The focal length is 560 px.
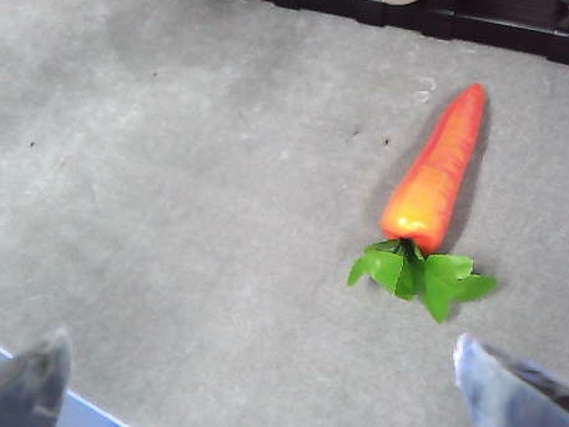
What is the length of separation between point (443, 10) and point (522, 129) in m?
0.109

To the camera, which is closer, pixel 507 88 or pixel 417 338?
pixel 417 338

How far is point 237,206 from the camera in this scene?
0.410 metres

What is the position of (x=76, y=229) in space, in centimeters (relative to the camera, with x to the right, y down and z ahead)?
(-16.0, 1.2, 42.9)

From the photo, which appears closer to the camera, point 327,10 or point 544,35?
point 544,35

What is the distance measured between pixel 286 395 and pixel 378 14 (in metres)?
0.301

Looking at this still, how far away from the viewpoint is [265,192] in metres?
0.411

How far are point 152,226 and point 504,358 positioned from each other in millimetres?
331

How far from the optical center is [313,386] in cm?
33.7

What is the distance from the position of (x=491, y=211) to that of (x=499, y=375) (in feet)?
0.898

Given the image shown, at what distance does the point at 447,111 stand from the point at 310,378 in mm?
202

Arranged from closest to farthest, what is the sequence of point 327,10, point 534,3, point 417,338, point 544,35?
point 417,338, point 544,35, point 534,3, point 327,10

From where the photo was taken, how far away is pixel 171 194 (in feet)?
1.401

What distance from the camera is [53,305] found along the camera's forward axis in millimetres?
400

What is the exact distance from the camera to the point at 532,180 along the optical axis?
0.374 meters

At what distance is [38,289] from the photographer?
410 mm

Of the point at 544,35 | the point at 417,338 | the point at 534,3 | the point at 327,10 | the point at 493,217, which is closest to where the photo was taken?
the point at 417,338

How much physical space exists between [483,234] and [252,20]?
275 mm

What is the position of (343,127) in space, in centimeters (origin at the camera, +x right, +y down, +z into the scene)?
(4.4, -6.4, 42.6)

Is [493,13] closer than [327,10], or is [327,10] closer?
[493,13]

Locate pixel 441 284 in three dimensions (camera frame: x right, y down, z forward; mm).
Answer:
(90, 41, 326)

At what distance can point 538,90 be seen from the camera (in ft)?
1.334

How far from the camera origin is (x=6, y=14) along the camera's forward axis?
580 mm
